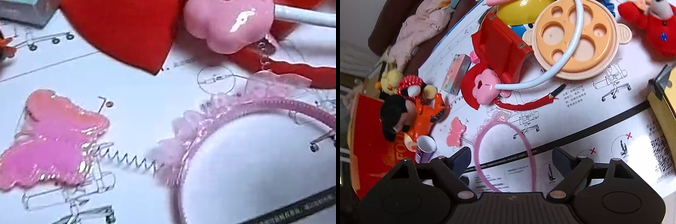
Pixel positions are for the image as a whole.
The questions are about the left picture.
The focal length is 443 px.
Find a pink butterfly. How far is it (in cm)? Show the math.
Location: (48, 149)
Edges: (33, 188), (74, 103)
Apparent size = √((74 − 33)² + (188 − 103)²) = 94 px
Physical size ≈ 5.2 cm
Distance from the camera = focal length × physical size / apparent size = 443 × 5.2 / 94 = 24.5 cm
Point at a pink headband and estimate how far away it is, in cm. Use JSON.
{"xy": [290, 181], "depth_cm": 20.9}
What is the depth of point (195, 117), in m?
0.233
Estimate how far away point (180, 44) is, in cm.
25.9
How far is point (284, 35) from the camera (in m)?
0.250
